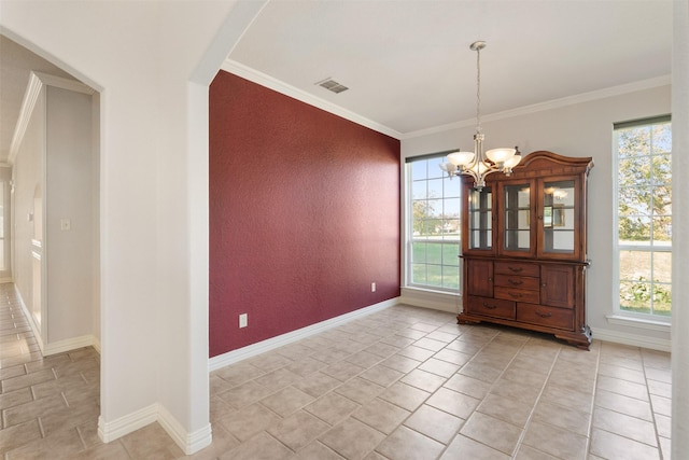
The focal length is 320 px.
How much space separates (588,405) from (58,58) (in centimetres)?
396

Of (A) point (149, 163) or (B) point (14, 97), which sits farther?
(B) point (14, 97)

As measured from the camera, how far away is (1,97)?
146 inches

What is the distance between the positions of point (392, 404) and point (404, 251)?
3103 millimetres

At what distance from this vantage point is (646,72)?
124 inches

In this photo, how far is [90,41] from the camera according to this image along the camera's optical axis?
186 cm

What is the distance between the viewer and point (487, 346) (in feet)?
11.1

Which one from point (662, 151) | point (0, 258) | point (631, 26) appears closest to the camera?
point (631, 26)

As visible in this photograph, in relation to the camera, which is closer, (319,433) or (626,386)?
(319,433)

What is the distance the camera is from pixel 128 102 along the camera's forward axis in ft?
6.54

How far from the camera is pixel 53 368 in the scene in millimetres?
2812

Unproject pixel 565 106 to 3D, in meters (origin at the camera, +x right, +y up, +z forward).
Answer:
(2.59, 1.45, 3.78)

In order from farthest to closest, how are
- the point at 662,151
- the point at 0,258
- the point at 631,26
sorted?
the point at 0,258
the point at 662,151
the point at 631,26

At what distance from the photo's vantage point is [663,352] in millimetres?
3221

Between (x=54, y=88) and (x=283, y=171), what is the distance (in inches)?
91.6

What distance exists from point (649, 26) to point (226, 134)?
3.47 metres

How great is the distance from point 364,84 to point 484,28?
1298 mm

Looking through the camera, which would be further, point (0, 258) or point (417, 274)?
point (0, 258)

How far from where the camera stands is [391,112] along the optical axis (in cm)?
422

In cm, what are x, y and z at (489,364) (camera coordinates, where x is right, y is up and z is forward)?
(132, -123, 294)

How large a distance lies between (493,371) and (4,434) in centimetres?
345

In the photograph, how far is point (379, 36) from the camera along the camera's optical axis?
2.54m

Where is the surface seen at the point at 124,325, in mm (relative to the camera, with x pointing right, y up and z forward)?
(-1356, -590, 1987)
